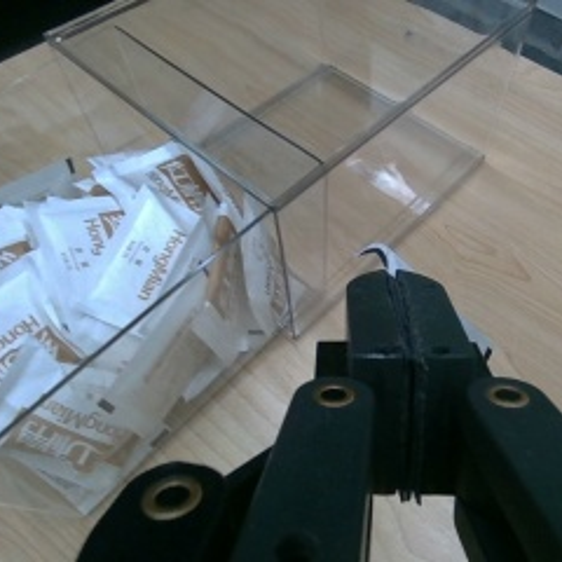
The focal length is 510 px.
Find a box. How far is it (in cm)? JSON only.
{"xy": [321, 99], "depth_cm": 37.9}
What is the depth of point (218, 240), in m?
0.226
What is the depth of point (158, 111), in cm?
25.0
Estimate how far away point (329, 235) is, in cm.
23.0
